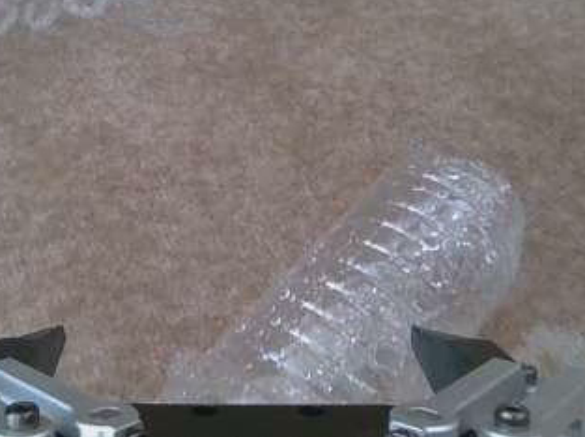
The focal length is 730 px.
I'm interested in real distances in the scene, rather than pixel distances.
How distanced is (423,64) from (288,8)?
0.339ft

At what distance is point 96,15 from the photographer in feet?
1.57

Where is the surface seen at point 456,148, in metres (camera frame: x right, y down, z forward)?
(0.080, -0.035, 0.372)

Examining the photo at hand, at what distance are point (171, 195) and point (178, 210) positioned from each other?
0.01m

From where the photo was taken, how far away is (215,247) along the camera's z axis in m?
0.33

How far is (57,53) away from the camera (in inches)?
17.63

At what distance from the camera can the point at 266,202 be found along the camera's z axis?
0.35 m

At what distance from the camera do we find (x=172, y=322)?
0.993 ft

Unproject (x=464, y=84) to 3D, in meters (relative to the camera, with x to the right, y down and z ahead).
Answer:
(0.093, -0.073, 0.409)

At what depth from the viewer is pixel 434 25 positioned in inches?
17.83

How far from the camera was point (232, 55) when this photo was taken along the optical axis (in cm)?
43.9

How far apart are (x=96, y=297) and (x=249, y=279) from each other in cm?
6.7

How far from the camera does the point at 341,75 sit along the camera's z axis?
1.373ft

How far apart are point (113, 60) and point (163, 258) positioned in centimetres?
16.9

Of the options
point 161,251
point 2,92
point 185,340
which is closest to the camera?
point 185,340

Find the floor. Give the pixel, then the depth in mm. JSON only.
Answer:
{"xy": [83, 150], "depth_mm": 380}

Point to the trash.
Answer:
(385,266)

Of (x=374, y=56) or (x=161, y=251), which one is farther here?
(x=374, y=56)
